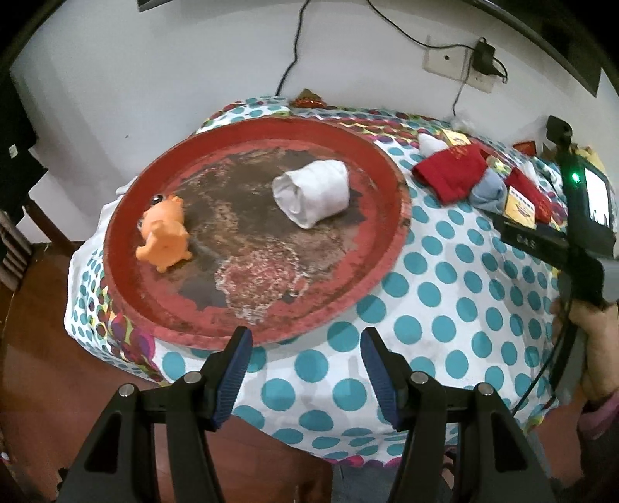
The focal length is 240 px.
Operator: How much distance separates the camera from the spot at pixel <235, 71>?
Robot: 13.7 in.
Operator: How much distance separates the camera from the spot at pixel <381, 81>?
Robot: 13.7 in.
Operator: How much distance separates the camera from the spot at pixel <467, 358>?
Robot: 6.1 in.
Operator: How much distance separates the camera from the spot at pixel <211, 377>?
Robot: 2.9 in.
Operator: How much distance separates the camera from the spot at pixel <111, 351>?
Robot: 11.9 in.
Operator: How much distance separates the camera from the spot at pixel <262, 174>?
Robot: 10.9 in.
